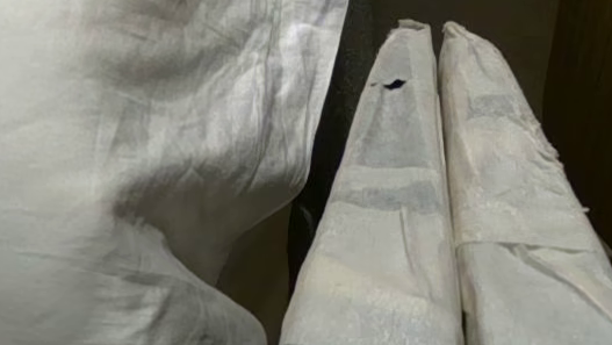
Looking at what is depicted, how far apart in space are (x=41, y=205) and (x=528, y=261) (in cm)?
21.9

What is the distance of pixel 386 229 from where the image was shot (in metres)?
0.087

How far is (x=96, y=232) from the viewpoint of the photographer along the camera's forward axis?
27.2cm

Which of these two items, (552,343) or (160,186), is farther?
(160,186)

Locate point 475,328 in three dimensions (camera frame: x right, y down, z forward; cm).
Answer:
(1.8, 1.6, 7.7)

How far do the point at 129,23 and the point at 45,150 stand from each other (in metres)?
0.064

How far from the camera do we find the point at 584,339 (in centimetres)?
7.4

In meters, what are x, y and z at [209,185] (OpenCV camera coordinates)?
(-0.039, 0.005, 0.324)

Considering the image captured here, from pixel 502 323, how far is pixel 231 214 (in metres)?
0.284

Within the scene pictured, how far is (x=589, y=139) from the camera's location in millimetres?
450

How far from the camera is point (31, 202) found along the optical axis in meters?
0.268

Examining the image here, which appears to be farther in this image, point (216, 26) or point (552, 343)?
point (216, 26)

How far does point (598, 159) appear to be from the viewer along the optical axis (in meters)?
0.447

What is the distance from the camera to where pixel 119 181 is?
28.1 cm

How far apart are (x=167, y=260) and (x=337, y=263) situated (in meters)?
0.224

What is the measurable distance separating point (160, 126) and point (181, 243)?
5.4 cm

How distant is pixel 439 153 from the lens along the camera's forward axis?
0.097 meters

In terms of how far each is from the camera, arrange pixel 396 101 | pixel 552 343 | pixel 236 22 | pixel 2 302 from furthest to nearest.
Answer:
pixel 236 22 → pixel 2 302 → pixel 396 101 → pixel 552 343

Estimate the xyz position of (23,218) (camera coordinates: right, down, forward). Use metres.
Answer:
(-0.094, 0.015, 0.268)

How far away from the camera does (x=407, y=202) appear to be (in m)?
0.090

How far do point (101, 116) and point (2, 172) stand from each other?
39 mm

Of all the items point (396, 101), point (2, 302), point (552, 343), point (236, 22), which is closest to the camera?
point (552, 343)

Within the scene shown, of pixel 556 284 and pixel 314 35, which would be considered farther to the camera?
pixel 314 35
